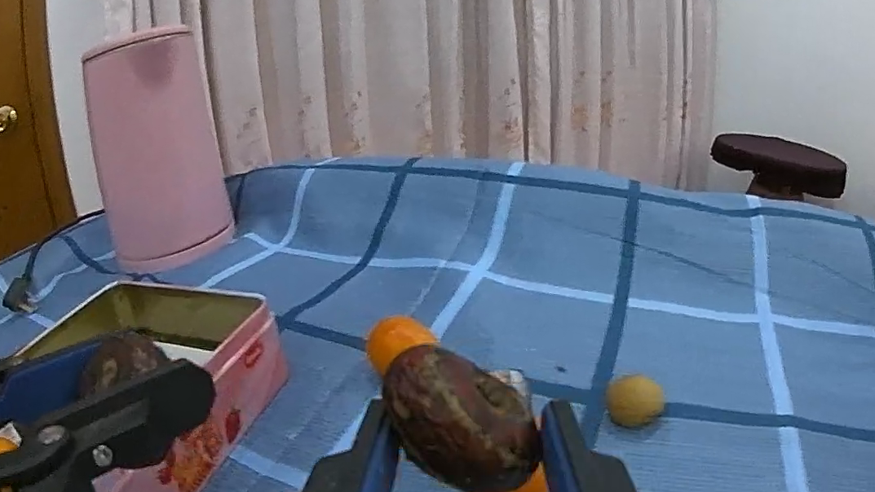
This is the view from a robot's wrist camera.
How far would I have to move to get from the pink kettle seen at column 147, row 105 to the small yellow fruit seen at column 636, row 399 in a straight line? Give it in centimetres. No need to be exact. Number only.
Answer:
45
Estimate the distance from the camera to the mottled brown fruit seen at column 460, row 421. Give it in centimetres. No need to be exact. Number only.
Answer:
10
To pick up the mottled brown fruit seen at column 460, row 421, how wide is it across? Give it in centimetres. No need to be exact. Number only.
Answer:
3
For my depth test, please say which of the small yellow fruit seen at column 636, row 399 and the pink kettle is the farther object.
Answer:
pink kettle
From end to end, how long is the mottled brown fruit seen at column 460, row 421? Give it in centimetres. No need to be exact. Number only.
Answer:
4
